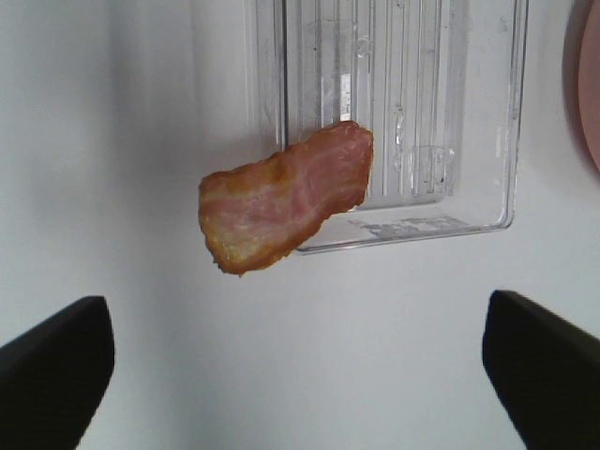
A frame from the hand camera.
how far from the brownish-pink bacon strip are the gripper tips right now around 8 cm
